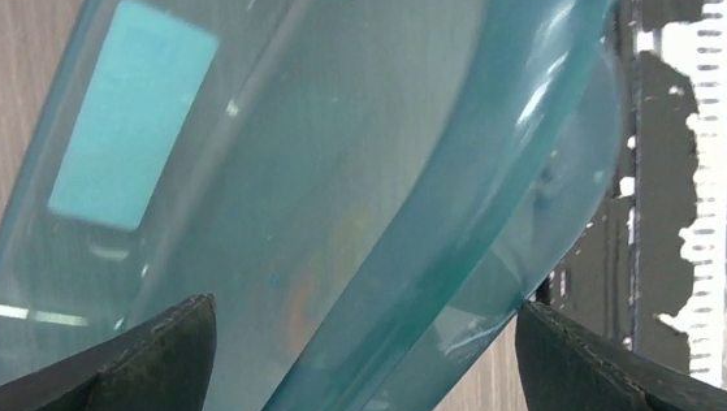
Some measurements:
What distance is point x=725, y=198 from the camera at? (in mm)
I'd estimate 378 millimeters.
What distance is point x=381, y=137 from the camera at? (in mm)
I'd estimate 360 millimeters.
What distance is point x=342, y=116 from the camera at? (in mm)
I'd estimate 358 millimeters.
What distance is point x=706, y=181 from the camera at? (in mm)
I'd estimate 377 millimeters.
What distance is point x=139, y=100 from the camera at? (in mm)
I'd estimate 348 millimeters.
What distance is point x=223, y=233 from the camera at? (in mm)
I'd estimate 357 millimeters.
